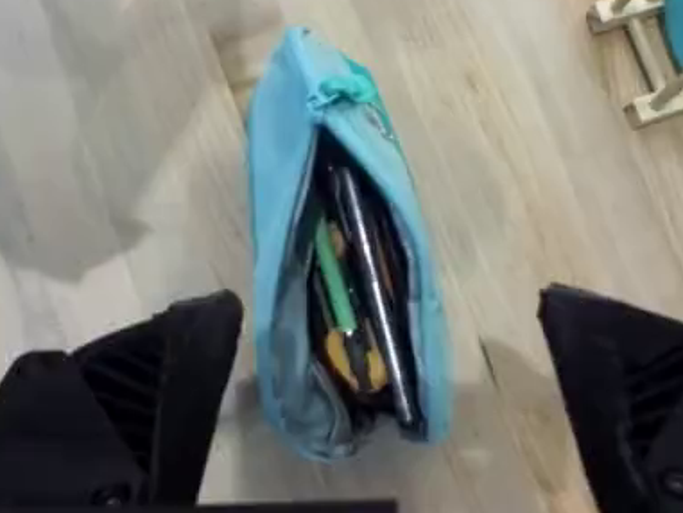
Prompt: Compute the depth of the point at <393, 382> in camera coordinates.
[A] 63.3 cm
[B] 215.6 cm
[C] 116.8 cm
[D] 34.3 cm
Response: D

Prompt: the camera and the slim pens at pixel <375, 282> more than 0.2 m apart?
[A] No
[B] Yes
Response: B

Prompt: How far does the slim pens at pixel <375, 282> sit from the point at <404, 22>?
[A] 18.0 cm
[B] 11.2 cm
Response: A

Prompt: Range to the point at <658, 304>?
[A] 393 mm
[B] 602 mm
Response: A

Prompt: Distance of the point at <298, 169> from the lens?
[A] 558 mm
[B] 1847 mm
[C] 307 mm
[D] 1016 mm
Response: C

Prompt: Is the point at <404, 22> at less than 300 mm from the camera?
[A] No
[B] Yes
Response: A

